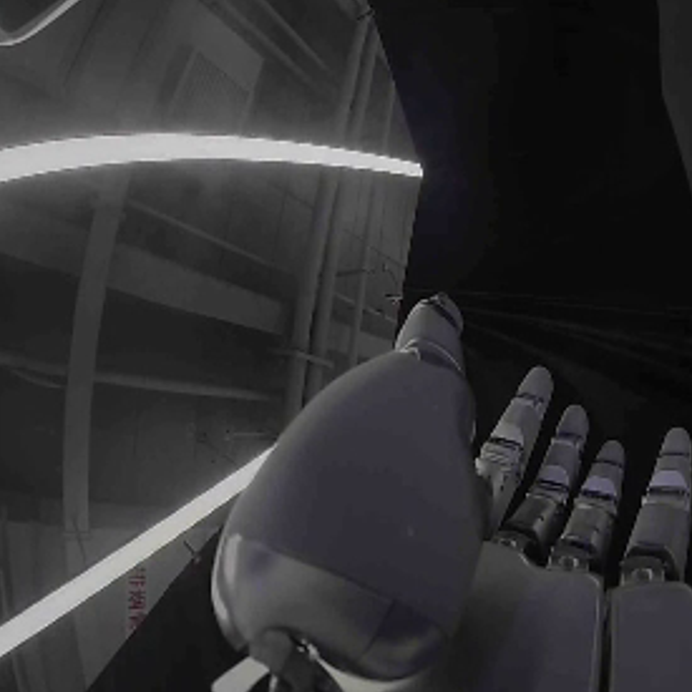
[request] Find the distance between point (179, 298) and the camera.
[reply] ~1.97 metres
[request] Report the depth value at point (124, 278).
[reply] ~1.77 metres
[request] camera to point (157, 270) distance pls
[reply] ~1.88 metres
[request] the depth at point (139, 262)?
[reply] ~1.81 metres
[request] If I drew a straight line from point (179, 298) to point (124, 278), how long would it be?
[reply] ~0.34 metres
